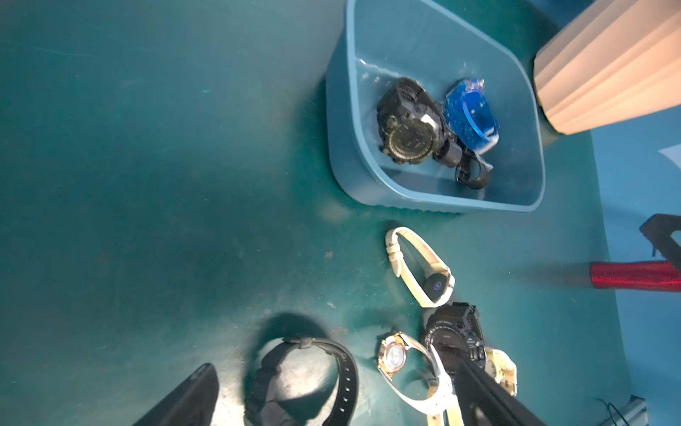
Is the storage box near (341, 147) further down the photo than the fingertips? No.
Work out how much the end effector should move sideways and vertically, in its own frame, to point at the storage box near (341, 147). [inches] 0.1 inches to the right; 2.2 inches up.
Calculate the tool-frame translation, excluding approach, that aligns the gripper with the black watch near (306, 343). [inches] 0.8 inches to the left; 2.2 inches down.
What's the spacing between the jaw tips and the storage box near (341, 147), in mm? 131 millimetres.
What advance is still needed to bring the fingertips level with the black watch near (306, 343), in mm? 49 millimetres.
